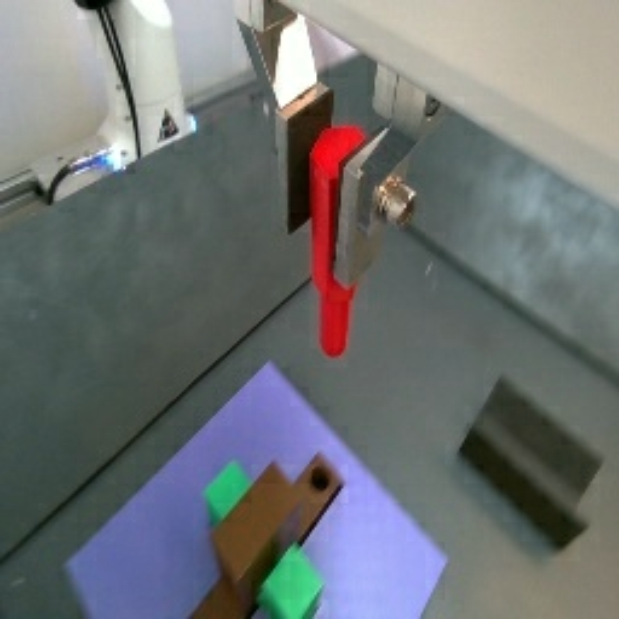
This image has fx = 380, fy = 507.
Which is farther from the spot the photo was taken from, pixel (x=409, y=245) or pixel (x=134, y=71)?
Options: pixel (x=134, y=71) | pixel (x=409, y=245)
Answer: pixel (x=409, y=245)
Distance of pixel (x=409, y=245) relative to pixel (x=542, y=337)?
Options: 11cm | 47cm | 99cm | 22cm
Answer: 22cm
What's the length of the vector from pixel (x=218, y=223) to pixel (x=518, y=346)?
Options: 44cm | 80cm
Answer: 44cm
